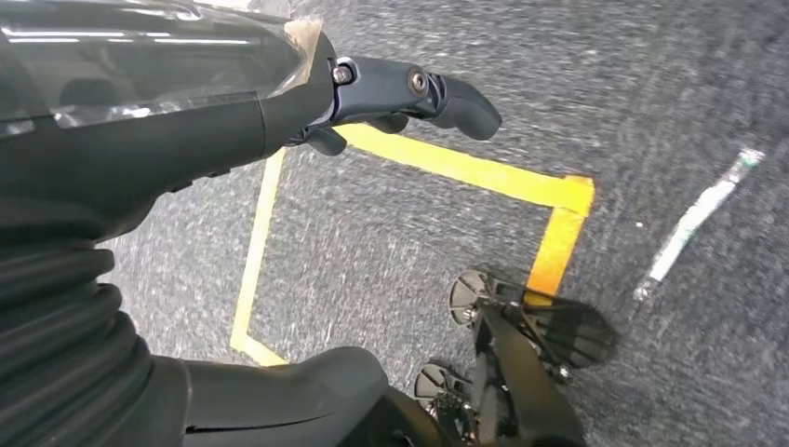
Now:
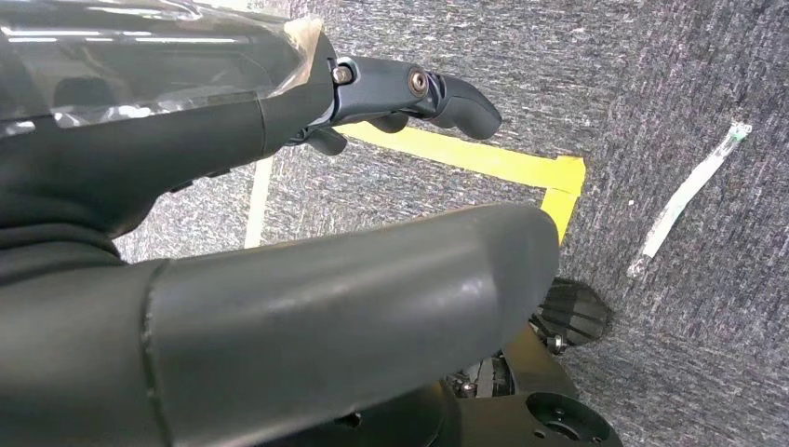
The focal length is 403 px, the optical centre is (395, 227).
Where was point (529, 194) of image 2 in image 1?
[536, 212]
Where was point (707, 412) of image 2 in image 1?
[714, 443]
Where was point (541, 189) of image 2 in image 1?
[548, 208]
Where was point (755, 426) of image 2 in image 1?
out of view
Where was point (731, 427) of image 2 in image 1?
out of view
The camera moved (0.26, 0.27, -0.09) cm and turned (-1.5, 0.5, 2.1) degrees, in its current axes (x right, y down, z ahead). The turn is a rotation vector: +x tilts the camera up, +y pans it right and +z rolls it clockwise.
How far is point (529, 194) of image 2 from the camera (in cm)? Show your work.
Same point in image 1: (536, 212)
Lens distortion: small
Without the rotation = (536, 212) rotated by (1.5, -0.5, -2.1) degrees = (531, 196)
Shift in x = 531 - 529 = 2 px, too small to triangulate
Depth ≈ 44.6 cm
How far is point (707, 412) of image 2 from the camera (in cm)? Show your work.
Same point in image 1: (714, 443)
Lens distortion: small
Without the rotation = (714, 443) rotated by (1.5, -0.5, -2.1) degrees = (712, 417)
Shift in x = 712 - 707 = 5 px, too small to triangulate
Depth ≈ 40.5 cm
